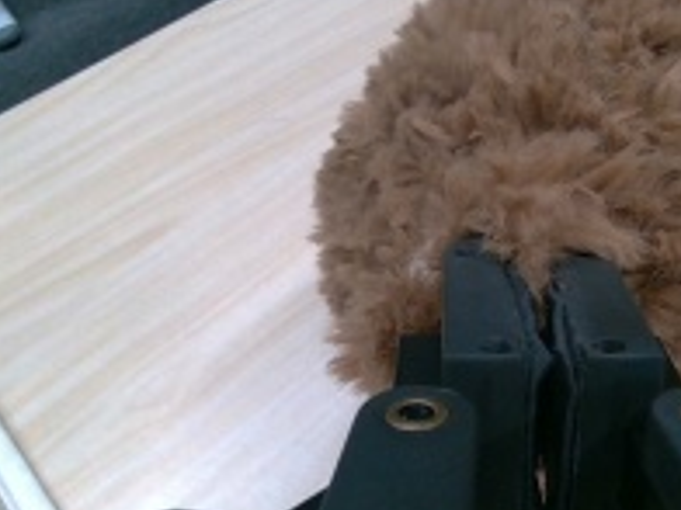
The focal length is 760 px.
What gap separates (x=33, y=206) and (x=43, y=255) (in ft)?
0.093

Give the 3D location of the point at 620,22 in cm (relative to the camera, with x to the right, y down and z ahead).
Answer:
(4.7, -3.9, 12.1)

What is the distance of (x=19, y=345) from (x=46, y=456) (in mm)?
47

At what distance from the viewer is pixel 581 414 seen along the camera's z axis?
0.256ft

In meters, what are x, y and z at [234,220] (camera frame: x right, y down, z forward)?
(-0.039, -0.013, 0.297)

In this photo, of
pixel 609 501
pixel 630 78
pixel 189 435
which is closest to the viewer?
pixel 609 501

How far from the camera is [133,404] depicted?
0.255 meters

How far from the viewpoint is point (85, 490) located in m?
0.239

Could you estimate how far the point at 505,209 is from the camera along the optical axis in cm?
11.3

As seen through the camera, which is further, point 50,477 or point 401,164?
point 50,477

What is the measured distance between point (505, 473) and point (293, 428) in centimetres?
16.2

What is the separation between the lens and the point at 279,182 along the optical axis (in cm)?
30.4

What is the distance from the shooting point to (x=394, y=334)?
0.124 meters

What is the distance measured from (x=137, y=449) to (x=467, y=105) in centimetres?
16.9

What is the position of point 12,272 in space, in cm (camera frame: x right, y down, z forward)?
(-12.0, 0.7, 30.2)

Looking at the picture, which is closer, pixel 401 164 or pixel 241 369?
pixel 401 164

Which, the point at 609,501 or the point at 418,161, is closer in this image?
the point at 609,501

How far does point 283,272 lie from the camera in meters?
0.276

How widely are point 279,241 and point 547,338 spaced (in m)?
0.200

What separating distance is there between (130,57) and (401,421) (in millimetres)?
338

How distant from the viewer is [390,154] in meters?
0.132

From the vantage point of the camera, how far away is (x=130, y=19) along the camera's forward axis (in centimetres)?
157.8

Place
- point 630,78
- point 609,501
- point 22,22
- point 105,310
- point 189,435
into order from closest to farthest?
point 609,501 → point 630,78 → point 189,435 → point 105,310 → point 22,22
